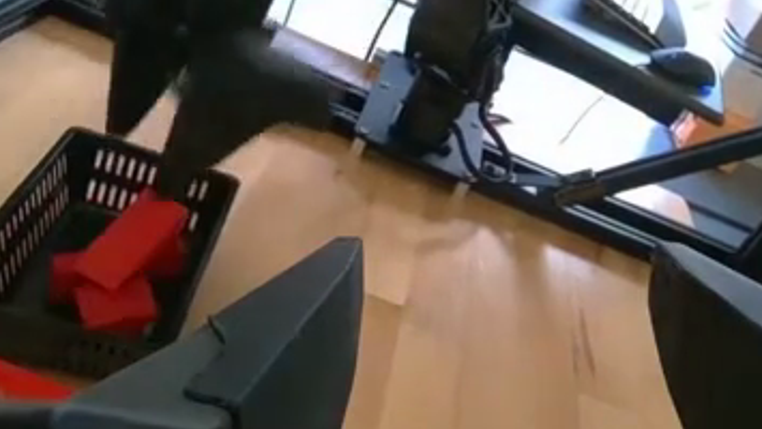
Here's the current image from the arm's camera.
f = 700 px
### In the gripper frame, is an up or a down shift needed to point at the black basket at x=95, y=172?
Move down.

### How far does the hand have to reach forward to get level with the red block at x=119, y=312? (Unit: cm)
Around 23.8 cm forward.

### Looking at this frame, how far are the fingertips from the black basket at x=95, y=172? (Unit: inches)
Something like 16.9 in.

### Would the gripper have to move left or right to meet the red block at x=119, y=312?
Left for the red block at x=119, y=312.

